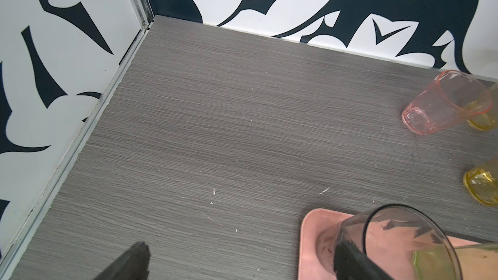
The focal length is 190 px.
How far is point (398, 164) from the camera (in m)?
0.360
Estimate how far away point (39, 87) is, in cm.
32.4
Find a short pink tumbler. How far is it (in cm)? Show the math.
Position in the image: (448, 105)
Edge pixels: (434, 79), (453, 125)
Apparent span = √((453 − 434)² + (125 − 79)²) = 50 px
Physical span ≈ 8.2 cm
Distance from the camera = focal length × physical span / apparent span = 190 × 8.2 / 50 = 31.2 cm
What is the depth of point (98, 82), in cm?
43.7
